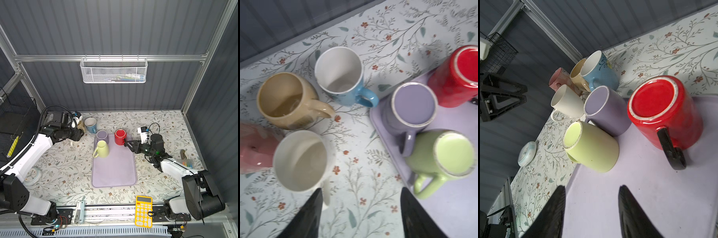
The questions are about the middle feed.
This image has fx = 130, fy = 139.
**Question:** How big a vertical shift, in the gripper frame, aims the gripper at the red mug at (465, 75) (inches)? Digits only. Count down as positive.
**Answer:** -1.9

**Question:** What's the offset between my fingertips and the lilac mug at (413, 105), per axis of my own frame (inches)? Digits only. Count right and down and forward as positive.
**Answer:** (3.5, -0.3, 5.6)

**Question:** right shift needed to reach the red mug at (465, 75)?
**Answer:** Yes

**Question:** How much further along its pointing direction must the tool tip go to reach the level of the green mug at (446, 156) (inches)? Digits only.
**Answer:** 3.1

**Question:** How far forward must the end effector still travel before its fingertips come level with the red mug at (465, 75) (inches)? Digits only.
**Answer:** 6.6

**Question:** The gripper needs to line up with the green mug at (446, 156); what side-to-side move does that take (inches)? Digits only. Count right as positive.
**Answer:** 4.7

